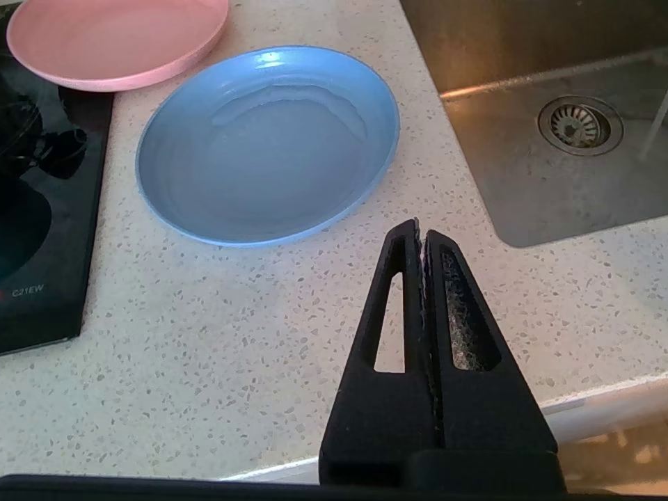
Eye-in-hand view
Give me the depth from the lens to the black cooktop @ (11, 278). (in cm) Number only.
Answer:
34.2
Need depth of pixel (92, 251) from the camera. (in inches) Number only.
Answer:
13.9
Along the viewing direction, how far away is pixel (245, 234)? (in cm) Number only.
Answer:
32.8
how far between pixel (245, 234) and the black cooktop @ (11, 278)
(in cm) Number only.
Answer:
17.1
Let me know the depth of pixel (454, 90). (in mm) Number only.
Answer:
700
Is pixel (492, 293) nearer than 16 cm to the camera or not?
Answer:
no
